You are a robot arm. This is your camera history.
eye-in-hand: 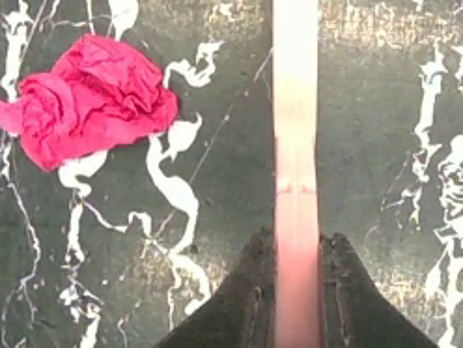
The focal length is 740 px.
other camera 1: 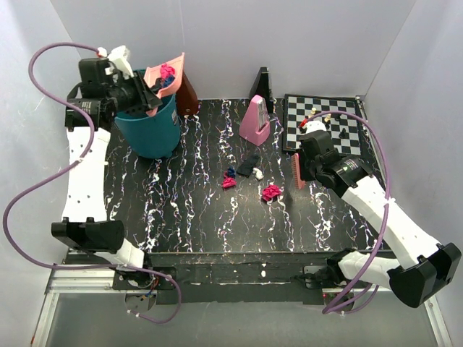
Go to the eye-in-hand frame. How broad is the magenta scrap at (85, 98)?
45 mm
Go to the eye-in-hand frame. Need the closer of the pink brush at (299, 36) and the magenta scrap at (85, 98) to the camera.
the pink brush
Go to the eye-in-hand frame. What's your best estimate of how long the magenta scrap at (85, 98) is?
65 mm
